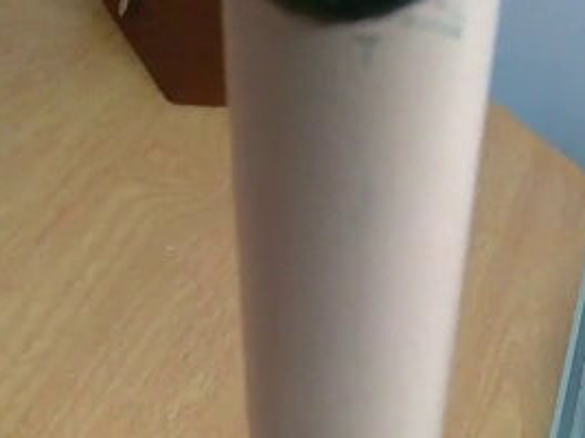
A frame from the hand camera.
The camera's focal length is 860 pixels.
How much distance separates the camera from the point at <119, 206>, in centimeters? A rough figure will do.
Looks like 38 cm.
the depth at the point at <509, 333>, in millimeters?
453 mm from the camera.
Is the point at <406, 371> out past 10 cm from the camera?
No
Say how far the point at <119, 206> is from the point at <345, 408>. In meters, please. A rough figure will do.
approx 0.33 m
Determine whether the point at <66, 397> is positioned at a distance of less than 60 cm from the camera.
Yes
